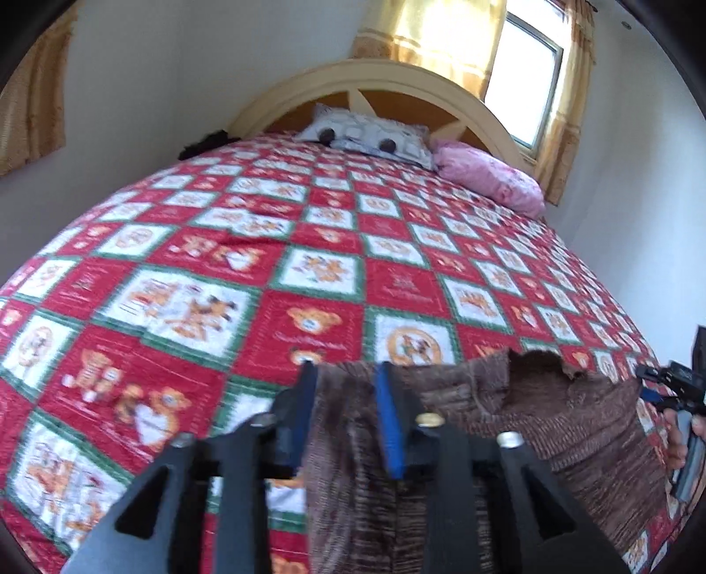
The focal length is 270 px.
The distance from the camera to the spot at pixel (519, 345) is 263mm.
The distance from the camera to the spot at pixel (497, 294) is 343mm.
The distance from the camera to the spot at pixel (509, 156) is 1189mm.
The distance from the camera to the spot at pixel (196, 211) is 353mm.
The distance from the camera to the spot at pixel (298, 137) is 1038mm.
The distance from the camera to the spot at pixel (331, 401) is 146mm.
